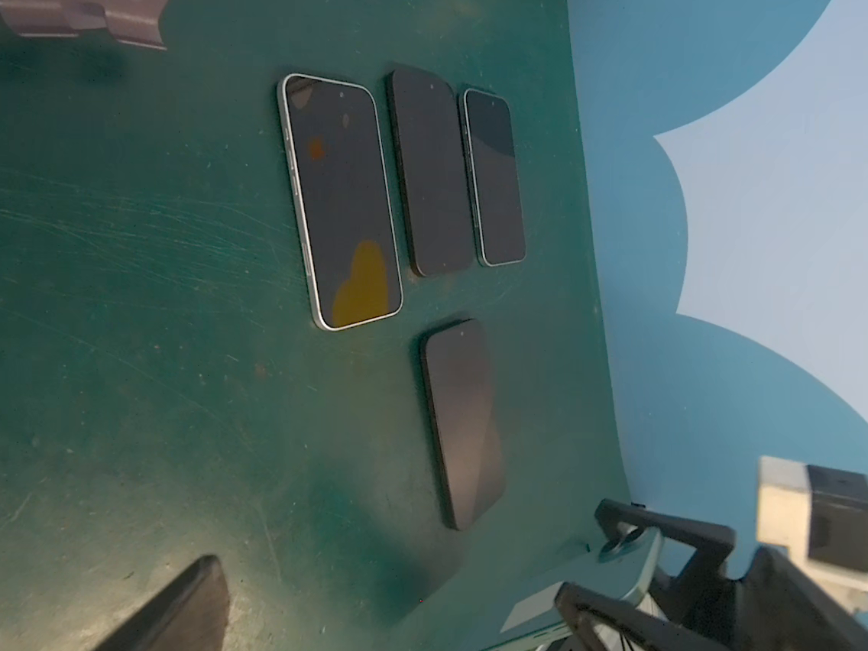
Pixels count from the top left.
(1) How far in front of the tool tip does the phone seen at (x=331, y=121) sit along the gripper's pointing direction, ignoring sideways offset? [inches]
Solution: 10.9 inches
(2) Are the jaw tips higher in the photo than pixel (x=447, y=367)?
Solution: no
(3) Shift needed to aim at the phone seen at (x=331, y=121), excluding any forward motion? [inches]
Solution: left by 3.8 inches; up by 1.0 inches
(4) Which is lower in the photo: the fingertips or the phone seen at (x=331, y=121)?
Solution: the fingertips
